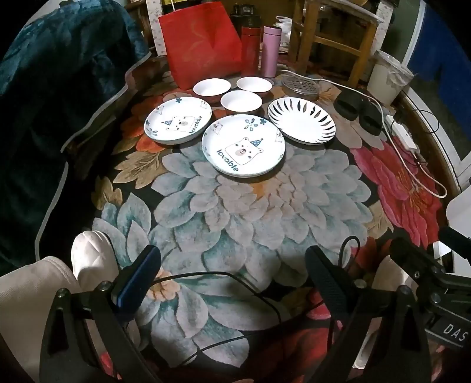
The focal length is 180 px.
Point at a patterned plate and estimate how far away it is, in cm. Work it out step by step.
Location: (243, 145)
Edge pixels: (202, 145), (284, 145)
Apparent span = 284 - 202 = 82 px
Actual span ~ 18.4 cm
Depth = focal length * actual span / apparent span = 180 * 18.4 / 82 = 40.4 cm
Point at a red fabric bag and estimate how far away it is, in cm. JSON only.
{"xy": [203, 45], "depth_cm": 41.5}
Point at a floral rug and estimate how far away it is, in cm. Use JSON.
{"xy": [159, 196], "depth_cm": 36.3}
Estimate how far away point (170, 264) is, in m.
0.30
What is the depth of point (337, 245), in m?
0.31
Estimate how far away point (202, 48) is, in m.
0.42
